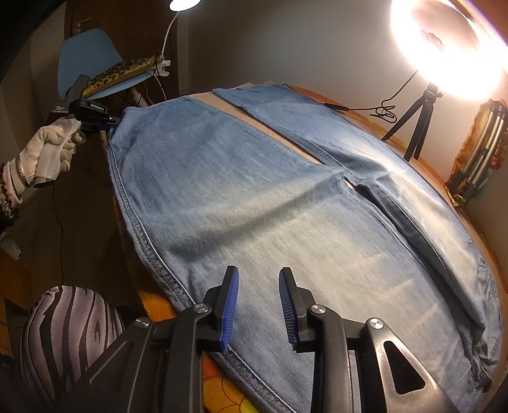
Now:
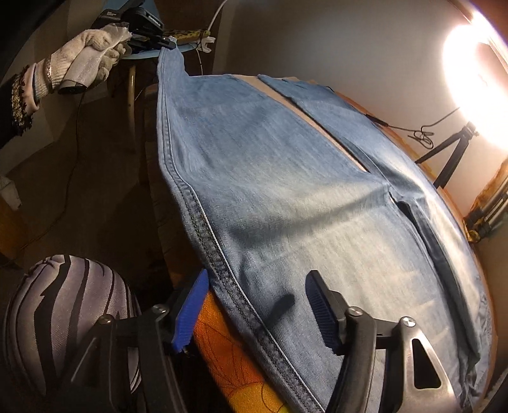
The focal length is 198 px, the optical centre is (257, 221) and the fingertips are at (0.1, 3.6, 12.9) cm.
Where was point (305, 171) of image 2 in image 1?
[249, 180]
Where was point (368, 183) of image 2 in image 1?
[313, 176]
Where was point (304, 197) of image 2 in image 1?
[235, 207]
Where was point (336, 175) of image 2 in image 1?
[282, 176]
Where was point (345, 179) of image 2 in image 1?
[289, 177]
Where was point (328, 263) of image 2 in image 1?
[272, 263]
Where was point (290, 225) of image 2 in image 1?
[224, 235]
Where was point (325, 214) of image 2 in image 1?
[260, 218]
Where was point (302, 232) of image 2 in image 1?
[242, 239]
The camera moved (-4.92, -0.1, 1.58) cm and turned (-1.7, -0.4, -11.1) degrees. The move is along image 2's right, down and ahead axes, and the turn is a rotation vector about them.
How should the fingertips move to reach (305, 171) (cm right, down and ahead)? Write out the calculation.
Same point in image 1: (249, 180)
Lens distortion: small
Without the rotation = (249, 180) rotated by (1.7, 0.4, 11.1) degrees = (259, 173)
Parallax in x = 259 - 305 = -46 px
Pixels from centre = 259 - 257 = 2 px
Depth = (focal length * move right - pixels from centre * move ahead) / parallax = (198 * (-4.92) - 2 * 1.58) / (-46) = (-974.16 - 3.16) / (-46) = -977.32 / (-46) = 21.2 cm
Right of the camera: about 5.5 cm
Down from the camera: about -5.5 cm
From the fingertips = (right, down, depth) - fingertips = (5.5, -5.5, 21.2) - (0.1, 3.6, 12.9) = (5.4, -9.1, 8.3) cm
Between the fingers? no
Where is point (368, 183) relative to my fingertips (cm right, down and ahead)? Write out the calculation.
Same point in image 1: (313, 176)
Lens distortion: too large to triangulate
Depth by eye: about 19.2 cm
Right of the camera: about 12.3 cm
Down from the camera: about -4.2 cm
From the fingertips = (right, down, depth) - fingertips = (12.3, -4.2, 19.2) - (0.1, 3.6, 12.9) = (12.2, -7.8, 6.3) cm
Between the fingers? no
